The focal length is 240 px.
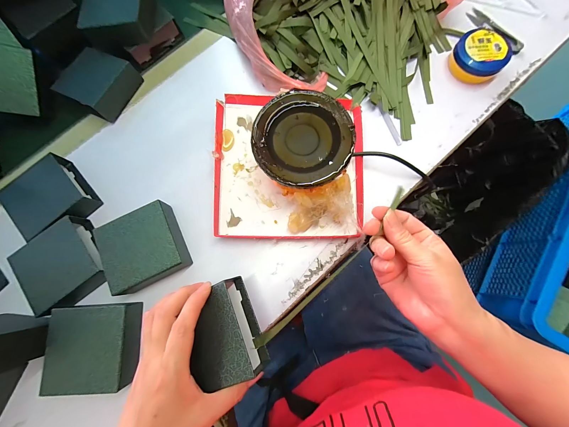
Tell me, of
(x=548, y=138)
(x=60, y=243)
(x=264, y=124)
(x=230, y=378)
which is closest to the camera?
(x=230, y=378)

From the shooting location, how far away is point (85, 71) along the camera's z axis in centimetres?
37.4

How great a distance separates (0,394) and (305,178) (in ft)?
1.431

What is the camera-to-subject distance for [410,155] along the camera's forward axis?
34.7cm

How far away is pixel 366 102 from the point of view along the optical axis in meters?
0.367

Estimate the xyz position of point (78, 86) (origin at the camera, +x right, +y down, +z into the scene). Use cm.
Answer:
(-31.0, -19.1, 36.3)

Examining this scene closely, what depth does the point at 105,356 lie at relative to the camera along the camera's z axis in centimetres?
27.1

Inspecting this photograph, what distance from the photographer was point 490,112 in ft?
1.164

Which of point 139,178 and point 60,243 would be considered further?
point 139,178

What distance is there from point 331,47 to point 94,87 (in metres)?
0.368

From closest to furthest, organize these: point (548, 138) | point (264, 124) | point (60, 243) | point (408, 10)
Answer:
point (264, 124), point (60, 243), point (408, 10), point (548, 138)

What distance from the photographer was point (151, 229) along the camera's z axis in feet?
0.999

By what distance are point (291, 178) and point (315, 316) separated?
291 millimetres

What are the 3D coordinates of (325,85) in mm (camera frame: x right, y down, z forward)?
(63, -198, 375)

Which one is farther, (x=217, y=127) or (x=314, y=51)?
(x=314, y=51)

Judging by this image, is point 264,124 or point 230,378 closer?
point 230,378

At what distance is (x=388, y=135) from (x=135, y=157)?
40.3 centimetres

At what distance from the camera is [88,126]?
1.269 ft

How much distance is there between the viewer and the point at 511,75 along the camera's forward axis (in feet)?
1.206

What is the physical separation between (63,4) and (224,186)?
0.416 metres

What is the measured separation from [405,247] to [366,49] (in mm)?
316

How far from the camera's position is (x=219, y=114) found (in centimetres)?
34.5

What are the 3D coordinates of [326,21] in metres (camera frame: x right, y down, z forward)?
(0.067, -0.303, 0.381)
